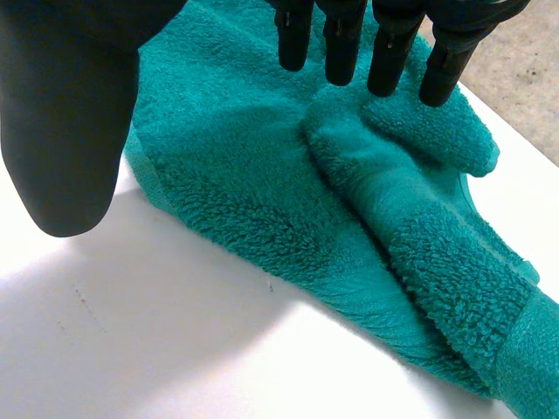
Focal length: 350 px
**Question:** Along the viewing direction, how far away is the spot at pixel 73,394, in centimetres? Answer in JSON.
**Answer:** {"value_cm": 9.8}

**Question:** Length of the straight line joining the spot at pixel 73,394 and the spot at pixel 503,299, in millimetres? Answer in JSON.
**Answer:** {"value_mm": 148}

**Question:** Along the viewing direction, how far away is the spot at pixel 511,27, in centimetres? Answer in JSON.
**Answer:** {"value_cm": 56.1}

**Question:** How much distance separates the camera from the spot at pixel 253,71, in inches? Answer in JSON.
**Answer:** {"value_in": 8.3}

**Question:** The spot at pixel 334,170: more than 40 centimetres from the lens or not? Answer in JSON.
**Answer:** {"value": false}

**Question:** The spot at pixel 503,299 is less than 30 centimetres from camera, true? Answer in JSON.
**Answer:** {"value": true}

